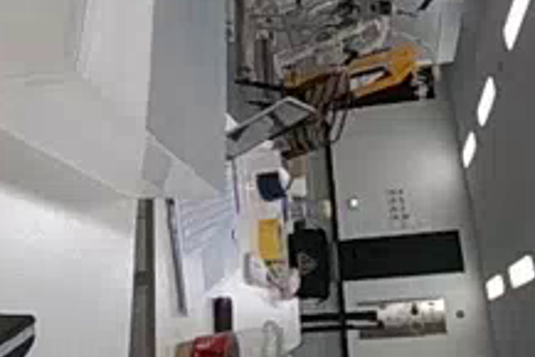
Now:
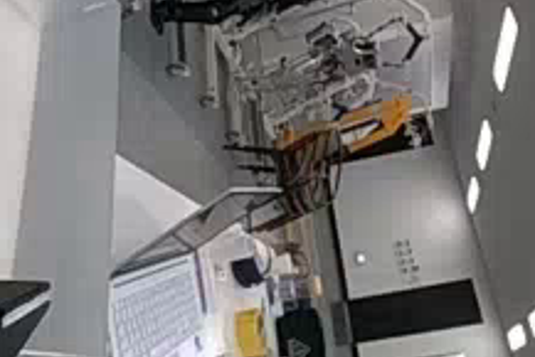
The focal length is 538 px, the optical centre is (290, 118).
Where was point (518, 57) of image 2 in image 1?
[531, 17]
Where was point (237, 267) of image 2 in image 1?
[262, 180]
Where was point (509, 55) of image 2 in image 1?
[521, 14]
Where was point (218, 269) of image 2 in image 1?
[248, 179]
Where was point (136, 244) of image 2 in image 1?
hidden
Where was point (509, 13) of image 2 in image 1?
out of view
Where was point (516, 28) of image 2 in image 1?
out of view
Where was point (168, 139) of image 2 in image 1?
hidden
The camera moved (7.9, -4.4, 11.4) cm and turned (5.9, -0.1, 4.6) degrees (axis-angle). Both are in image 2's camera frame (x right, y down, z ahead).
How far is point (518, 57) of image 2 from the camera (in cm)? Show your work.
In image 1: (531, 17)
Lens distortion: small
Without the rotation = (531, 17) rotated by (-5.9, 0.1, -4.6) degrees = (522, 55)
Shift in x = 522 − 518 = 4 px, too small to triangulate
Depth by eye ≈ 489.5 cm
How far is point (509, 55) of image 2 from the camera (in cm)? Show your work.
In image 1: (521, 14)
Lens distortion: small
Without the rotation = (521, 14) rotated by (-5.9, 0.1, -4.6) degrees = (512, 53)
Shift in x = 512 − 509 = 3 px, too small to triangulate
Depth by eye ≈ 506.2 cm
